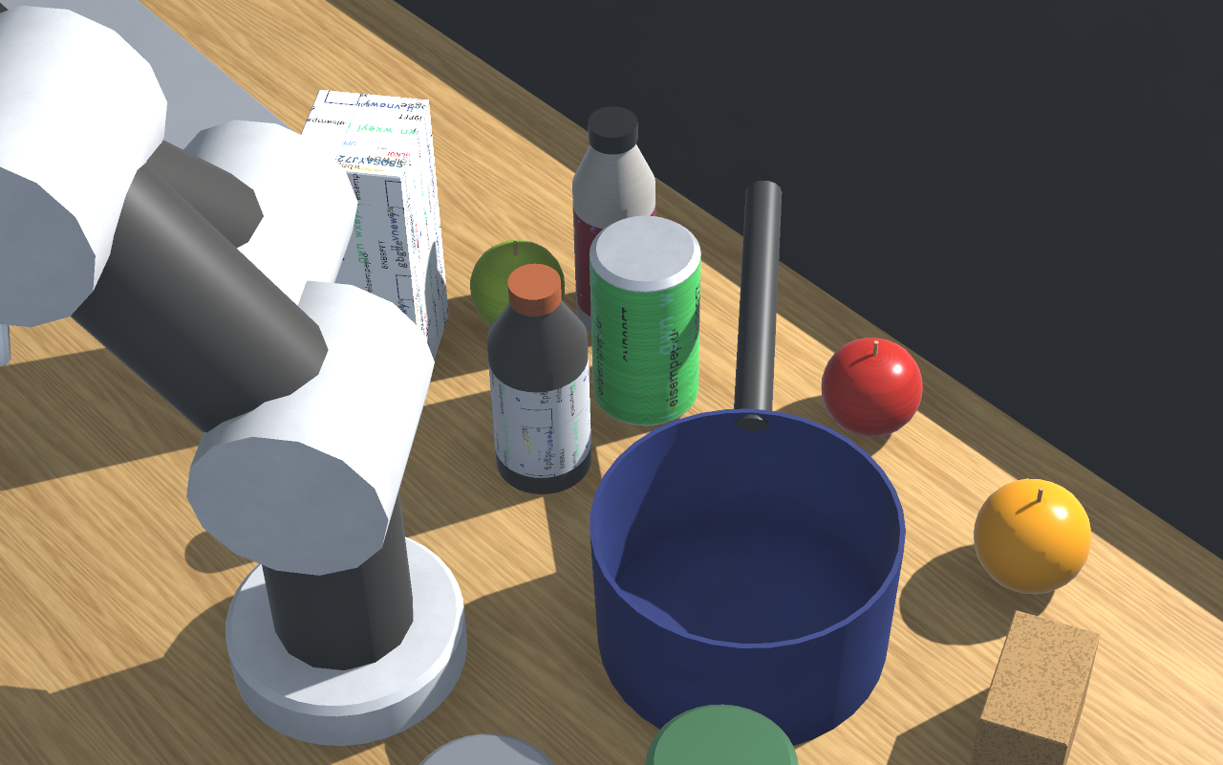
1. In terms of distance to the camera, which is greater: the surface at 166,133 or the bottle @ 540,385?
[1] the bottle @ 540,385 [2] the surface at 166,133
[2]
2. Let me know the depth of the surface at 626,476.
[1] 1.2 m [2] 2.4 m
[1]
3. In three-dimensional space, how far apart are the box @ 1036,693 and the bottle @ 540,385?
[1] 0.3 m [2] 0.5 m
[1]
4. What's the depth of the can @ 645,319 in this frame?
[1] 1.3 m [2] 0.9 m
[1]
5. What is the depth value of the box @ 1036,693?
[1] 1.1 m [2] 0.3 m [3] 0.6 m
[1]
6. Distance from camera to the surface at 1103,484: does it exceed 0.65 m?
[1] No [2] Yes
[2]
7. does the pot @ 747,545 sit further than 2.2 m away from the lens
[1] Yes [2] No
[2]
